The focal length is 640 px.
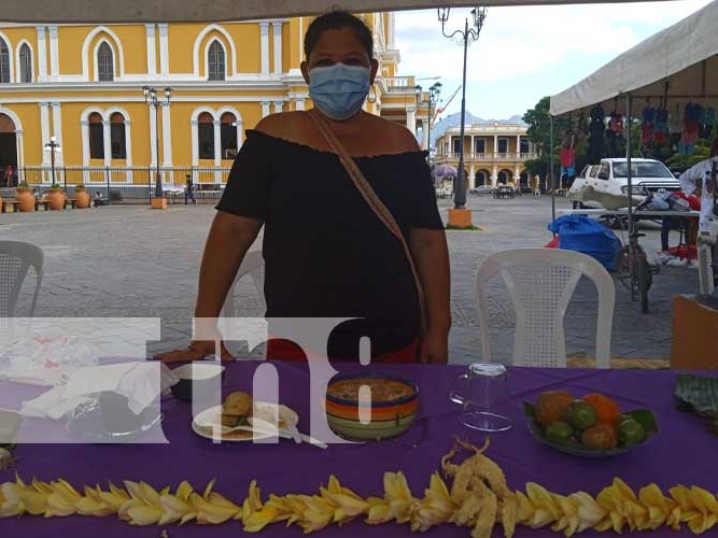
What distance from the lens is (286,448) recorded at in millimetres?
1425

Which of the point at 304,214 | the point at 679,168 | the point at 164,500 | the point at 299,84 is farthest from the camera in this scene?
the point at 299,84

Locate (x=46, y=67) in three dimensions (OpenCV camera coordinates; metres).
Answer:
(-17.50, -11.31, 36.08)

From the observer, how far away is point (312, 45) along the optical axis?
7.11 ft

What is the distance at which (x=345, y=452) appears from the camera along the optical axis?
1399mm

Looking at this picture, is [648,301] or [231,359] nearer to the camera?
[231,359]

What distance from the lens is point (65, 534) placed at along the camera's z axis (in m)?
1.11

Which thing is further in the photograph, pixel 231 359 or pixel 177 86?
pixel 177 86

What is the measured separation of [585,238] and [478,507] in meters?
8.21

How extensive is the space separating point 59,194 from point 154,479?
26.4 metres

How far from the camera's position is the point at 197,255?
35.8ft

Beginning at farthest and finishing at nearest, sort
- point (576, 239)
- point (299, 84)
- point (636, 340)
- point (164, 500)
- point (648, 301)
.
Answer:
point (299, 84) > point (576, 239) > point (648, 301) > point (636, 340) > point (164, 500)

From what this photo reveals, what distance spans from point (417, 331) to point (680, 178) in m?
7.08

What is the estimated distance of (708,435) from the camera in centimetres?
152

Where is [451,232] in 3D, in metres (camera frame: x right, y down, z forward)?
(2.16, -0.84, 15.06)

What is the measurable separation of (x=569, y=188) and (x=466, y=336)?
14.3 meters

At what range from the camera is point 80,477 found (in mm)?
1298

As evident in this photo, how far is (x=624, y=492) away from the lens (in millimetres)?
1200

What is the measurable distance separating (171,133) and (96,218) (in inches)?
672

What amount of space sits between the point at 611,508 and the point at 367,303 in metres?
1.01

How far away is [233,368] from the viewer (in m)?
2.00

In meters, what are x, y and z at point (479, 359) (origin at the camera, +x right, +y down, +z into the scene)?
(0.88, 0.67, 4.72)

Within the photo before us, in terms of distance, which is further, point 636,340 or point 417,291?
point 636,340
